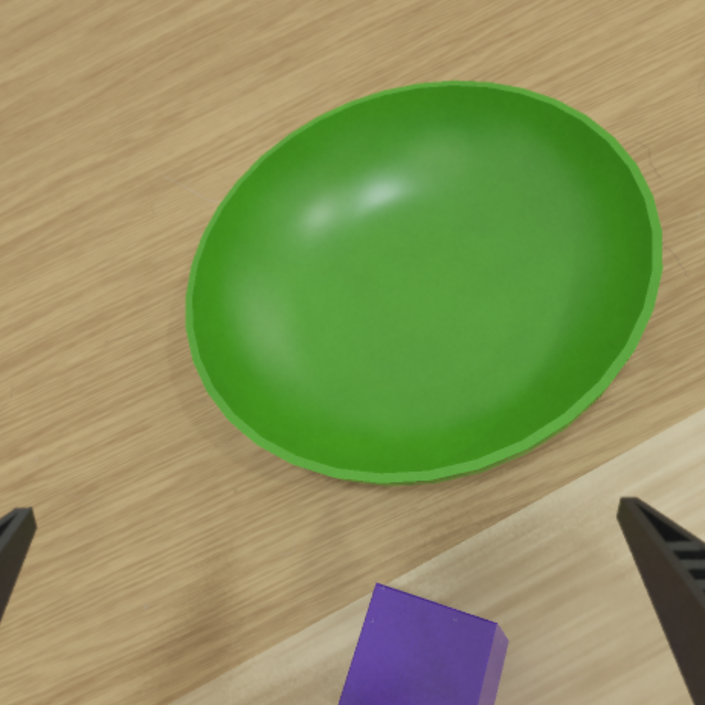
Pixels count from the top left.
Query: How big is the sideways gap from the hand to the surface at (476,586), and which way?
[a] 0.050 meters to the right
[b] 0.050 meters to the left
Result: a
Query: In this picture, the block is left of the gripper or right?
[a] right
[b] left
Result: a
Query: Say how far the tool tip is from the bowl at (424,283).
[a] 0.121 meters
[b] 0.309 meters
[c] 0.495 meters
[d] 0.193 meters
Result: d
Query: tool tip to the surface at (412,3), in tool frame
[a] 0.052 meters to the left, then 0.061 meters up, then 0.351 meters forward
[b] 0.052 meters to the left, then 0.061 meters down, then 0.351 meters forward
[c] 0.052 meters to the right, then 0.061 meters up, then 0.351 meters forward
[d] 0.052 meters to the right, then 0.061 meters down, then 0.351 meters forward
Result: c
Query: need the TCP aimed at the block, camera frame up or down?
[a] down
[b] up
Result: a
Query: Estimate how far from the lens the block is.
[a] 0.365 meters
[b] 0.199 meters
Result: b
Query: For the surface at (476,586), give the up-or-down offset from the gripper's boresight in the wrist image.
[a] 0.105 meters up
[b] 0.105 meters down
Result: b
